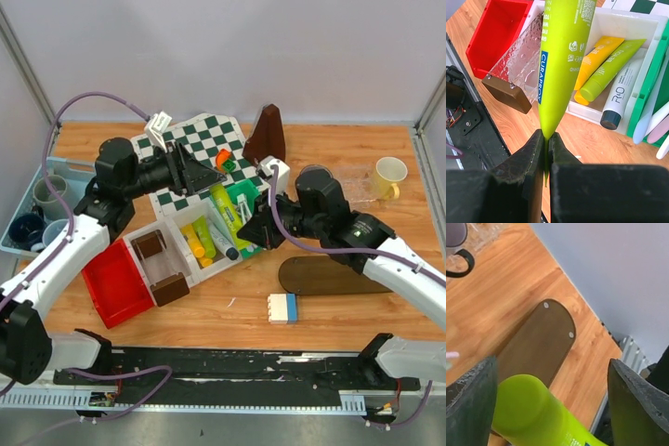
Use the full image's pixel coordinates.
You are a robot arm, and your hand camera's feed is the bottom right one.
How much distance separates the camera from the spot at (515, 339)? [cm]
54.0 centimeters.
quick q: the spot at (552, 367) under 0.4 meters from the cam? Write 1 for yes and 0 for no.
0
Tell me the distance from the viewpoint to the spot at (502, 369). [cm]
49.6 centimeters.
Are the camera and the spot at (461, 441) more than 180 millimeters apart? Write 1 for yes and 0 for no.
0
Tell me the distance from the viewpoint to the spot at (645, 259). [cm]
76.7 centimeters.
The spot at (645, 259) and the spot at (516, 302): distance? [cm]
33.5 centimeters.
